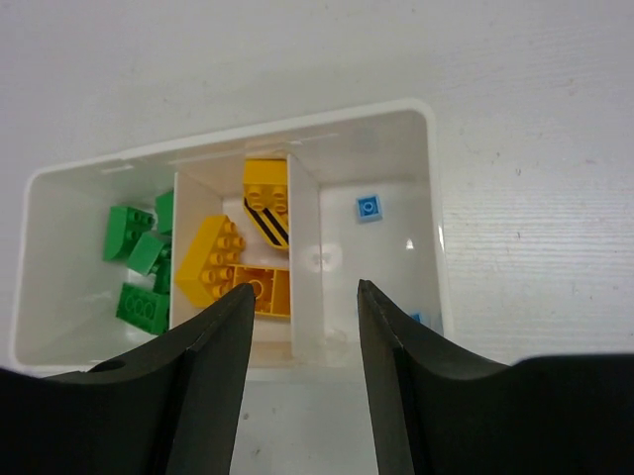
**Relative to the green legos located at 135,261, is steering to the left a move away from or toward it?**
toward

**Which side edge of the image is the striped lego located at 266,208 not nearer to than the green legos located at 135,261, left or right?**
left

